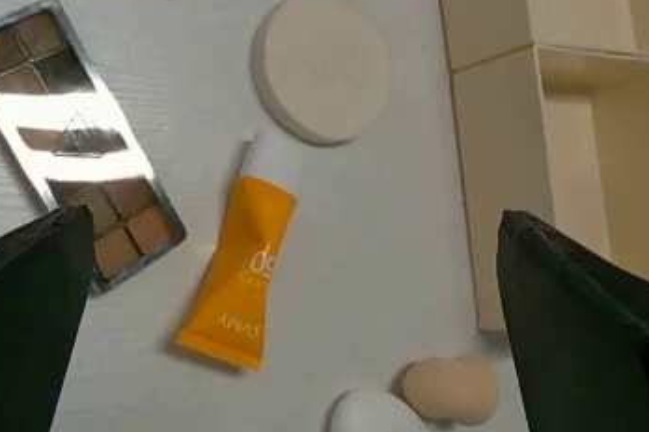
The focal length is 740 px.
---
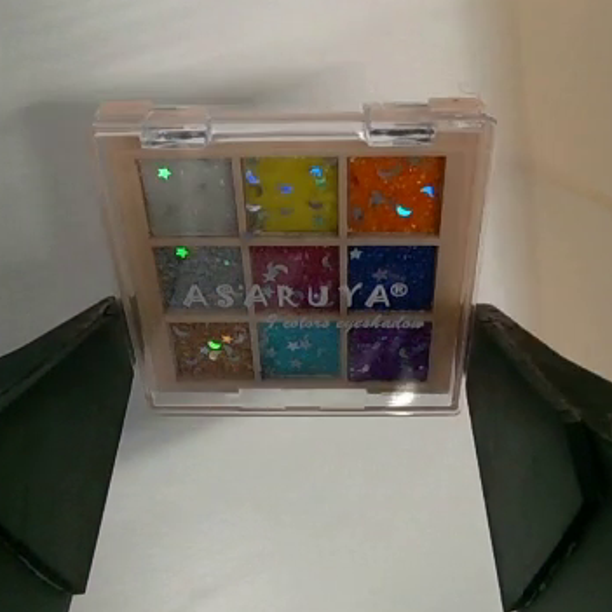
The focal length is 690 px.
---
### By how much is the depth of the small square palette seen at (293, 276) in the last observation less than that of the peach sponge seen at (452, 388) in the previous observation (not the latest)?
274 millimeters

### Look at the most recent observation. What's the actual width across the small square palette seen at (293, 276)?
~69 millimeters

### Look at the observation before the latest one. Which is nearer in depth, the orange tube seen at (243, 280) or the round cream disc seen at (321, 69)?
the orange tube

